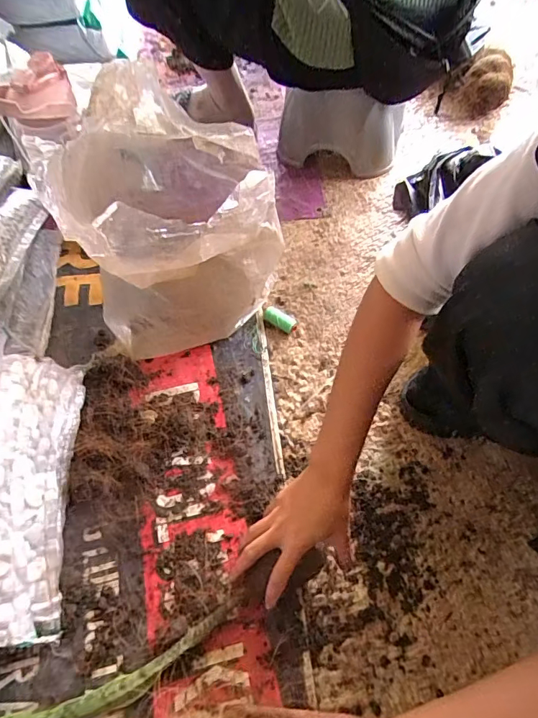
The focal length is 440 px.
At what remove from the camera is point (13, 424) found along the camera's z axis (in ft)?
1.644

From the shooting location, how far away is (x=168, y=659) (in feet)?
1.501

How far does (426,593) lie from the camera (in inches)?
19.66

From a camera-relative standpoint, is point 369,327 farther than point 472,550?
No

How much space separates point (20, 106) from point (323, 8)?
41.7 centimetres

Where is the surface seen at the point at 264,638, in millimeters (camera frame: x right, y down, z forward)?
(-5, 306, 483)

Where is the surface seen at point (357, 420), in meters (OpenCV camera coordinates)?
(0.089, 0.061, 0.438)

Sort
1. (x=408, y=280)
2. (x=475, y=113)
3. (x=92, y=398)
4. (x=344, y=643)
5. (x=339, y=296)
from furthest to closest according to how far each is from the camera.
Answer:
(x=475, y=113)
(x=339, y=296)
(x=92, y=398)
(x=344, y=643)
(x=408, y=280)

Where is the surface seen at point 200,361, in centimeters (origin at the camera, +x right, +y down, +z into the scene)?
(-10.4, 0.4, 67.0)

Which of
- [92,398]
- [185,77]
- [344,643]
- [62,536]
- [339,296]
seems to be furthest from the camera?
[185,77]

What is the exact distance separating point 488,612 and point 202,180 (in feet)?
2.095

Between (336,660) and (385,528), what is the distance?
151 mm

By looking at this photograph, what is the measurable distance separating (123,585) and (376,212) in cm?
71.6

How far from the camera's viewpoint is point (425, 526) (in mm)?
538

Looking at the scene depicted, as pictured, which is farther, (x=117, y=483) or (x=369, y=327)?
(x=117, y=483)

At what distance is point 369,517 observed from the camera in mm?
545

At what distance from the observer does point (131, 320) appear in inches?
24.79

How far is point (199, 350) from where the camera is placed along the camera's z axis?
2.209 feet

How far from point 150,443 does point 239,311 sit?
0.700 feet

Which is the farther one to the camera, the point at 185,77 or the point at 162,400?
the point at 185,77

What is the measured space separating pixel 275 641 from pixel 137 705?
6.11 inches

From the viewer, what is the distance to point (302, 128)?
854mm

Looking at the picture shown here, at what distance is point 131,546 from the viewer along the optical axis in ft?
1.771
